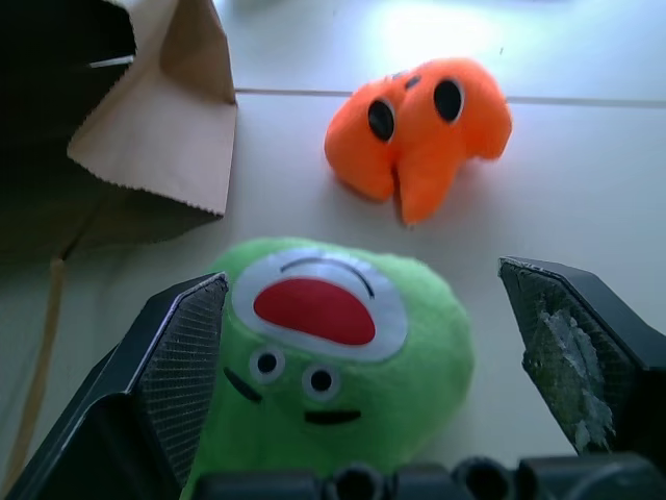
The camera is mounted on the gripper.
more distant: the point at 564,309 or the green plush toy seen at 333,365: the green plush toy seen at 333,365
range to the point at 376,120: 20.2 cm
the orange plush toy seen at 421,130 distance to camera: 18.9 cm
depth at the point at 124,364: 6.4 cm
farther object (the point at 358,208 | the point at 311,95): the point at 311,95
nearer to lens (the point at 444,145 / the point at 133,366): the point at 133,366
